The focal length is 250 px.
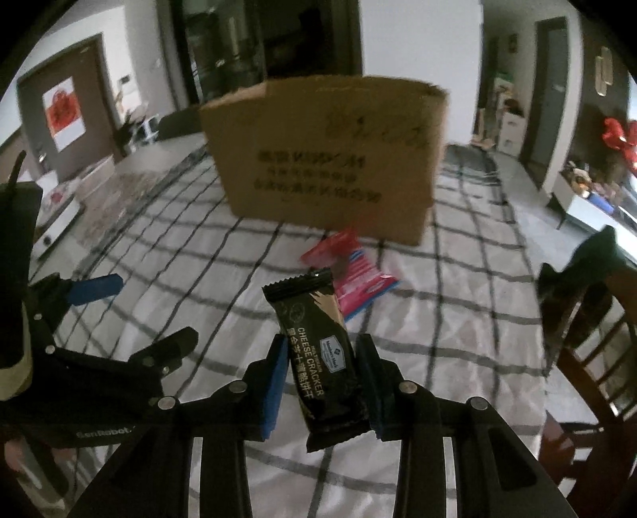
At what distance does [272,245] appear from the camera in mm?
257

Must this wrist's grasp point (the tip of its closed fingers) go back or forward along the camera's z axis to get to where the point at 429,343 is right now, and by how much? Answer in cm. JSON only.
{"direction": "forward", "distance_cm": 4.2}

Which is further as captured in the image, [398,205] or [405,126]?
[398,205]

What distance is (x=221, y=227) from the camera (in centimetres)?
28.9

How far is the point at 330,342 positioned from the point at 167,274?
222 millimetres

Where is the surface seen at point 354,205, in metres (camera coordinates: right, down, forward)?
(0.030, -0.066, 0.224)

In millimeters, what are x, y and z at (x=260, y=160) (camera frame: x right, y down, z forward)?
(-60, -111, 215)

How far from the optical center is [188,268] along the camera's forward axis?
246mm

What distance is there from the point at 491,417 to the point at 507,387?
12.5cm

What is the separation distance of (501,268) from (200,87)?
2198 millimetres

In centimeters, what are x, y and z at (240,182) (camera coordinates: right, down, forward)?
(-9.1, -10.2, 24.8)

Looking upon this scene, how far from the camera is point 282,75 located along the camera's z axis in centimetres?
121.0

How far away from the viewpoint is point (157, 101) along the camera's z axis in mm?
1384

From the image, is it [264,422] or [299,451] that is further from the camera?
[299,451]

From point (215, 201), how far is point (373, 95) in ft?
0.926

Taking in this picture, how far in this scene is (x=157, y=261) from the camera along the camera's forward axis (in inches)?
10.27

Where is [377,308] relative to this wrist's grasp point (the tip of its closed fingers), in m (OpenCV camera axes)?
(0.044, -0.009, 0.069)

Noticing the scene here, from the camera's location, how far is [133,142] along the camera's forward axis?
5.024 feet

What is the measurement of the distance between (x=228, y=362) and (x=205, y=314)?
0.056 m

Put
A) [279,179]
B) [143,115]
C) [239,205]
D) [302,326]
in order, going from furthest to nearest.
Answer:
[143,115] → [239,205] → [279,179] → [302,326]

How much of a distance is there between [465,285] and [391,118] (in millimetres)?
159

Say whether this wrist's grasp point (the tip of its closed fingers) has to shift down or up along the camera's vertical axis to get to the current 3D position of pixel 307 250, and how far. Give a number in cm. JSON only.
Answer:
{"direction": "up", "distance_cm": 6.1}

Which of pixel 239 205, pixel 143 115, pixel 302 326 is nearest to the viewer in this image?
pixel 302 326

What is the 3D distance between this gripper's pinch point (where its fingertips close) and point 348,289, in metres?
0.069

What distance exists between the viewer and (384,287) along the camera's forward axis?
19.3cm

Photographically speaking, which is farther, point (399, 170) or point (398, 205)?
point (398, 205)

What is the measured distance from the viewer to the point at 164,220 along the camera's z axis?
32.4cm
